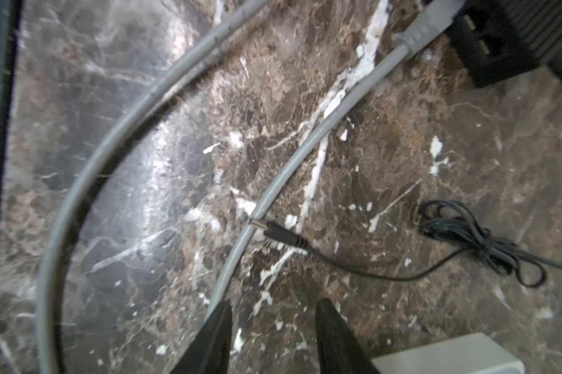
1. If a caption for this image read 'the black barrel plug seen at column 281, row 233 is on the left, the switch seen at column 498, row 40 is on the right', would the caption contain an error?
no
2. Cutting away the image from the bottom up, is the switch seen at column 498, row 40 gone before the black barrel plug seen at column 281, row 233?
no
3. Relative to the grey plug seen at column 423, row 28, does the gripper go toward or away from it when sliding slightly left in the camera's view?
away from
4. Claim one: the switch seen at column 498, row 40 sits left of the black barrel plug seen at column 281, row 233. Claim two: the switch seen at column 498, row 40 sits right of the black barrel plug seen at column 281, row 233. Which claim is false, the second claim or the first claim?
the first claim
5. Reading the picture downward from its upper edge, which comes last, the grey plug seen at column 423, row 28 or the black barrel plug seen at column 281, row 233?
the black barrel plug
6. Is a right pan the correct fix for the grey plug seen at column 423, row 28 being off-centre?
yes
